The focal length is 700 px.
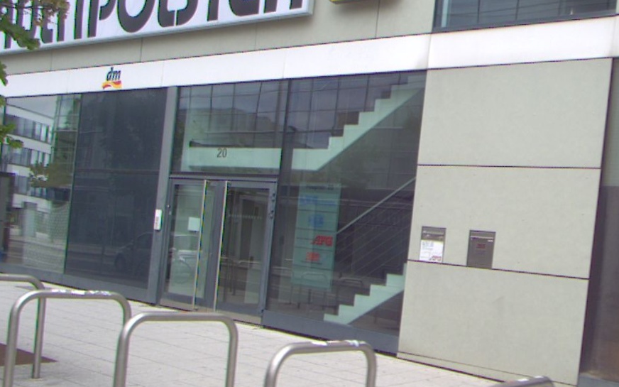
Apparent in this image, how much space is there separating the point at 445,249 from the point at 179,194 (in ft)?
19.3

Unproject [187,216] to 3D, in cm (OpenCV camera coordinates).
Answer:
(-212, 43, 1337)

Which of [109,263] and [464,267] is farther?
[109,263]

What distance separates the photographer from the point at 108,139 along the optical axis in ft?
47.6

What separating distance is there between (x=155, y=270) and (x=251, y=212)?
7.92 feet

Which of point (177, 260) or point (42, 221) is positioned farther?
point (42, 221)

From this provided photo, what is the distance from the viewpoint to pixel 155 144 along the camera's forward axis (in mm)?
13450

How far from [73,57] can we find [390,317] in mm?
8627

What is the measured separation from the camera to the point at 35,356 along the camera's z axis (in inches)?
301

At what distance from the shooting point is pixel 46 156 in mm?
21633

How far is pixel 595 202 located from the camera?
761 cm

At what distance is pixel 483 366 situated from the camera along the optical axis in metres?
8.29

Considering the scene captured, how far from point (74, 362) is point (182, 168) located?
6.12 meters

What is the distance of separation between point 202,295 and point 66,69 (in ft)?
17.6

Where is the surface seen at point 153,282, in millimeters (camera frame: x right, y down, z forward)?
(-2634, 1526, 12923)

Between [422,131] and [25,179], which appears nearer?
[422,131]

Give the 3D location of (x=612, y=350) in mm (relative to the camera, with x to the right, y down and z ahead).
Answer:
(3354, 1658, 7242)

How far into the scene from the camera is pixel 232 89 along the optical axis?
1412cm

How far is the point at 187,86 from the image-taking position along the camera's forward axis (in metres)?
12.9

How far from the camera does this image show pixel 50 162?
844 inches

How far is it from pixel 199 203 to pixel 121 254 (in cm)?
173

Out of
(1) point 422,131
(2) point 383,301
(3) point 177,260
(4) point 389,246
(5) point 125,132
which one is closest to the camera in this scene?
(2) point 383,301

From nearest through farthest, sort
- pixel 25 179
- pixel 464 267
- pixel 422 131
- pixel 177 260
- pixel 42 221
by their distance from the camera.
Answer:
pixel 464 267, pixel 422 131, pixel 177 260, pixel 42 221, pixel 25 179
